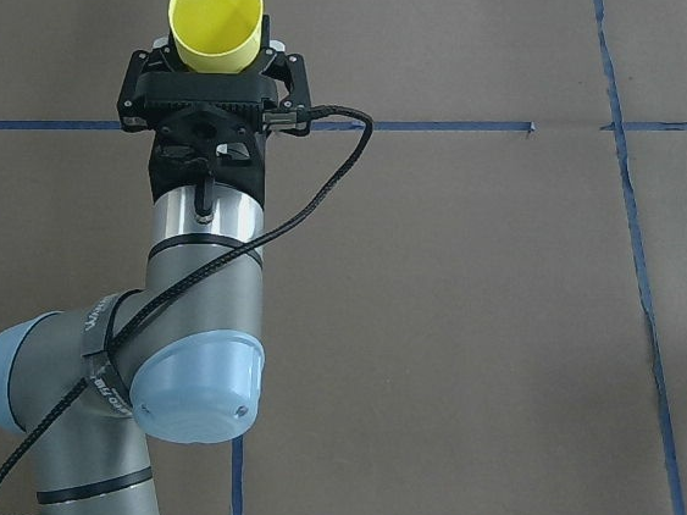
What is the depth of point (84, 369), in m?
0.525
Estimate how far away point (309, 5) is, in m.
0.950
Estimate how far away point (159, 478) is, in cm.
76.8
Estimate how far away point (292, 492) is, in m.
0.766
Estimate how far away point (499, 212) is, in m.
0.864
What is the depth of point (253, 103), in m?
0.512
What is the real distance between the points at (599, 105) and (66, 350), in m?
0.643
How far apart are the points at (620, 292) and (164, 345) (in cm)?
53.1
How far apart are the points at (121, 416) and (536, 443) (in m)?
0.428
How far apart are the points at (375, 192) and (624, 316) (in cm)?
26.9
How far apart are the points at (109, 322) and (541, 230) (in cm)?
49.8
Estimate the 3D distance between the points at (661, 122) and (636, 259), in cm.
15.9
